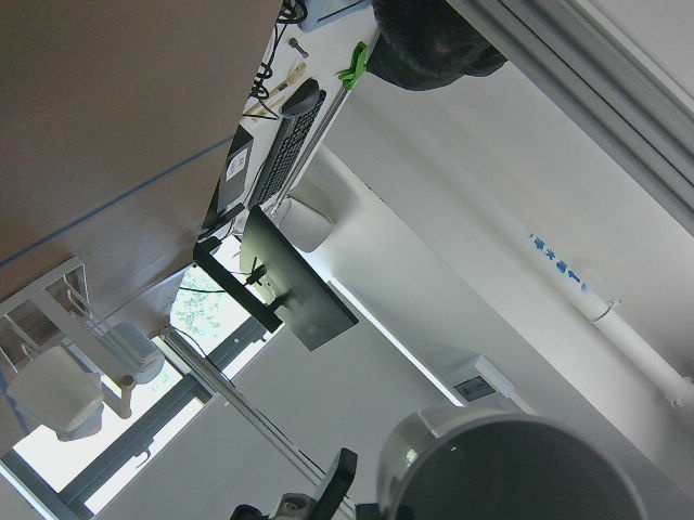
Estimate the camera's range to pixel x=226, y=273. (in meters) Roughly 1.21 m
I'm trying to tell which is farther from the camera, pixel x=24, y=33 or pixel x=445, y=319. Pixel x=445, y=319
What is the distance between the camera and pixel x=175, y=262, in meters? Roughly 1.00 m
Pixel x=539, y=498 or pixel x=324, y=111, farther from camera? Pixel x=324, y=111
What is the true 3D distance from pixel x=226, y=273 to pixel x=175, y=262, in meters? Roughly 0.22 m
Please determine how far apart pixel x=324, y=111 and pixel x=445, y=319 are. (in meters) Roughly 1.52 m
what is distance between pixel x=24, y=33 and pixel x=539, y=498
(in meters) Roughly 0.41 m
